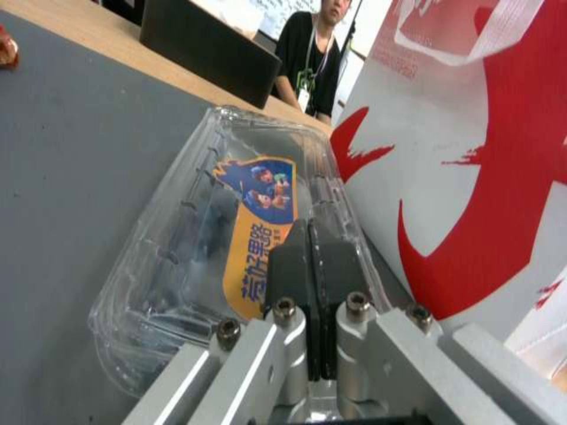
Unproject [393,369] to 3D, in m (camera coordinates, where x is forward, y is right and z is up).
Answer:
(0.081, 0.031, -0.032)

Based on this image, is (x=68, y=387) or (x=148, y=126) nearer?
(x=68, y=387)

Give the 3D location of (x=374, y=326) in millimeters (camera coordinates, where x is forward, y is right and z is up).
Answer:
(87, 28, -24)

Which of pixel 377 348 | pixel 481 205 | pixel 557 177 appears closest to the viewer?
pixel 377 348

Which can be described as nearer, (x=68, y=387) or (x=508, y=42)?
(x=68, y=387)

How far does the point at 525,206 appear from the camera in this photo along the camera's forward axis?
20.9 centimetres

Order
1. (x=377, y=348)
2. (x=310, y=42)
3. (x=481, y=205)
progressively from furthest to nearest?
1. (x=310, y=42)
2. (x=481, y=205)
3. (x=377, y=348)

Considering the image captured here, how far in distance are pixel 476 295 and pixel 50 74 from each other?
14.87 inches

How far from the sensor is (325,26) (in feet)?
5.910

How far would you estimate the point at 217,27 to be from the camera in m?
0.458

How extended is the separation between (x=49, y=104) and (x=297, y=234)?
0.200 metres

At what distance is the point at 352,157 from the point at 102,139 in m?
0.275

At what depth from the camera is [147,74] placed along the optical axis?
1.166 feet

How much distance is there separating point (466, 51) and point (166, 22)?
40.7cm

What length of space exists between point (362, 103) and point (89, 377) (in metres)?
0.359

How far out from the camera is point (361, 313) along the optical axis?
97 mm

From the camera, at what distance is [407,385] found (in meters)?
0.076

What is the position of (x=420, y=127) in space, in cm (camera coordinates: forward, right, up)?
(28.2, 13.6, 6.9)

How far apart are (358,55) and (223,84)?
2.909 metres

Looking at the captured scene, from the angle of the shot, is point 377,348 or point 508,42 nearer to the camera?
point 377,348

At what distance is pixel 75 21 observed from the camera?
366 mm

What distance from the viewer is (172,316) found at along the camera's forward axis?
14.8 cm

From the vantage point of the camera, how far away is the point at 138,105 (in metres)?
0.279
